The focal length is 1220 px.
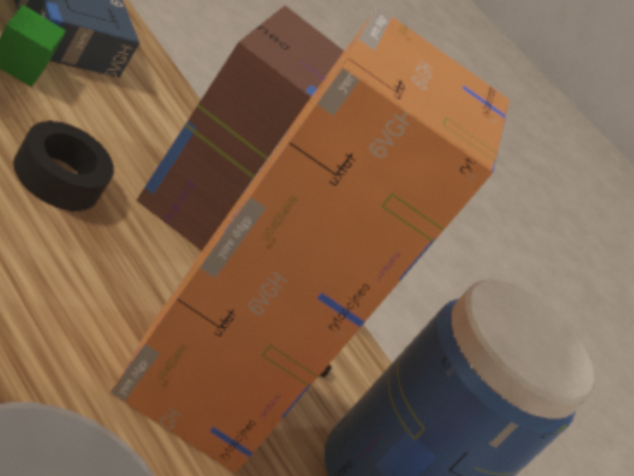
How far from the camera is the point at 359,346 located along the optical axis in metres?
0.72

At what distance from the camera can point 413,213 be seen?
1.643 feet

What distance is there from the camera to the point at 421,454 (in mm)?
579

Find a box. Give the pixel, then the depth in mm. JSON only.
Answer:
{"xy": [317, 241], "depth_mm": 518}

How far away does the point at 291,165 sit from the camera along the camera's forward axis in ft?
1.65

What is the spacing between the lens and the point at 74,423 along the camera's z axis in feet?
1.66

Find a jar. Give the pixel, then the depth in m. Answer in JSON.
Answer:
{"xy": [461, 413], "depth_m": 0.563}
